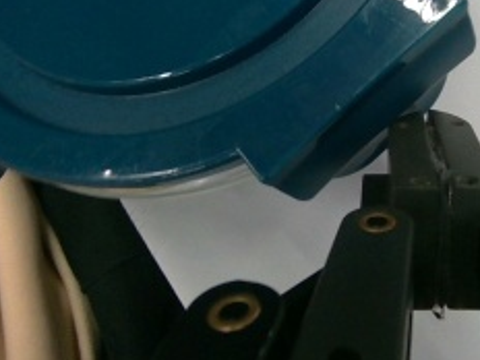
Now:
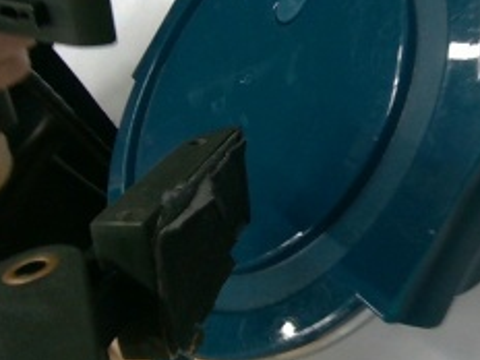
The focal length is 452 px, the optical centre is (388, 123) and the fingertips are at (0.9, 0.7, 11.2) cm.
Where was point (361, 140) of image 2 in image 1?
out of view
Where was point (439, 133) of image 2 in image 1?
[375, 13]
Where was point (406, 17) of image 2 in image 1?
out of view
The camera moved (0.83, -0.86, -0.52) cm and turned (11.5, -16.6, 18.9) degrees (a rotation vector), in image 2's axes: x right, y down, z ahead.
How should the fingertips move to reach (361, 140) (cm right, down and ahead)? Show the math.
Match in image 1: out of view, so can't triangulate
Estimated depth ≈ 10.3 cm
Right of the camera = (x − centre x) × depth ÷ focal length = (361 − 388) × 10.3 ÷ 452 = -0.6 cm
Down from the camera = (y − centre y) × depth ÷ focal length = (140 − 123) × 10.3 ÷ 452 = 0.4 cm
Offset = (right, down, depth) − fingertips = (-0.6, 0.4, 10.3) − (0.9, 0.7, 11.2) = (-1.5, -0.3, -0.9) cm
Between the fingers? yes
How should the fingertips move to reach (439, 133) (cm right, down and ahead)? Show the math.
Match in image 1: (375, 13)
Lens distortion: small
With the camera's turn undone = (375, 13) rotated by (-11.5, 16.6, -18.9) degrees = (485, 92)
Parallax in x = 485 − 439 = 46 px
Pixels from centre = 485 − 388 = 97 px
Depth = (focal length × move right − pixels from centre × move ahead) ÷ parallax = (452 × 0.83 − 97 × (-0.52)) ÷ 46 = (375.16 − (-50.44)) ÷ 46 = 425.6 ÷ 46 = 9.3 cm
Right of the camera = (x − centre x) × depth ÷ focal length = (439 − 388) × 9.3 ÷ 452 = 1.0 cm
Down from the camera = (y − centre y) × depth ÷ focal length = (133 − 123) × 9.3 ÷ 452 = 0.2 cm
Offset = (right, down, depth) − fingertips = (1.0, 0.2, 9.3) − (0.9, 0.7, 11.2) = (0.1, -0.5, -1.9) cm
Between the fingers? maybe
